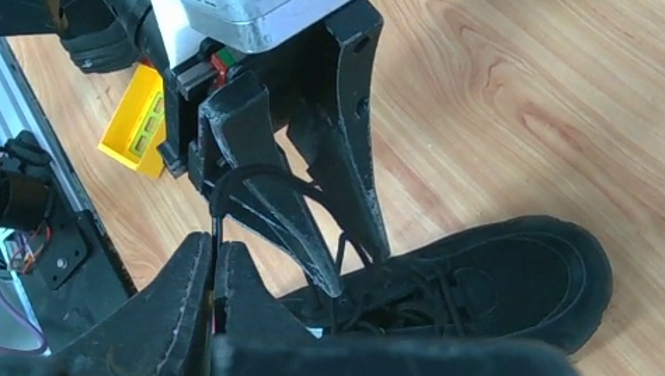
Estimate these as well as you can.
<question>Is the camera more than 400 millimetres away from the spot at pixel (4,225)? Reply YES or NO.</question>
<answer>YES.</answer>
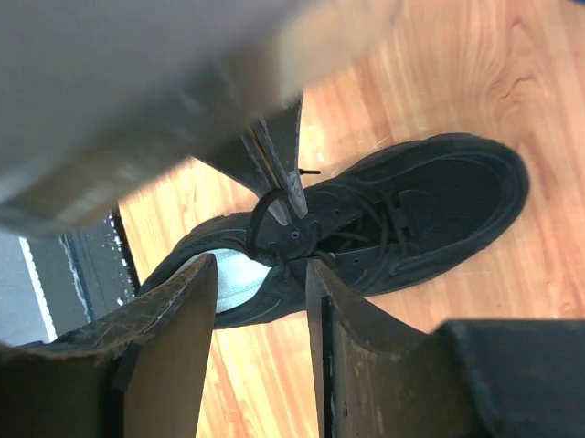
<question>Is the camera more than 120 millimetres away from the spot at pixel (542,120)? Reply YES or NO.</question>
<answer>YES.</answer>
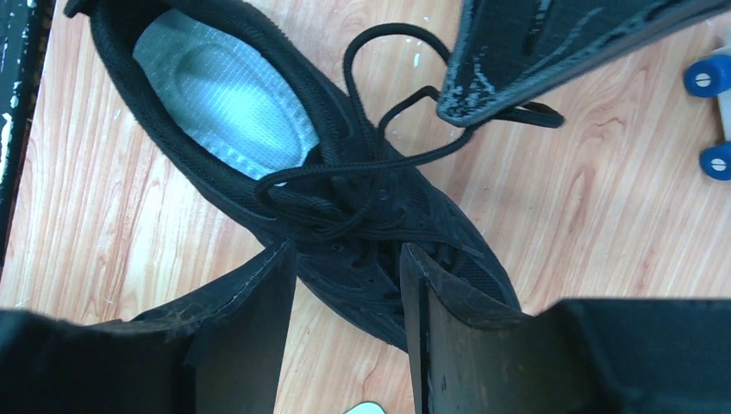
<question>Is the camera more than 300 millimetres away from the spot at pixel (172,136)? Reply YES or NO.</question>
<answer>NO.</answer>
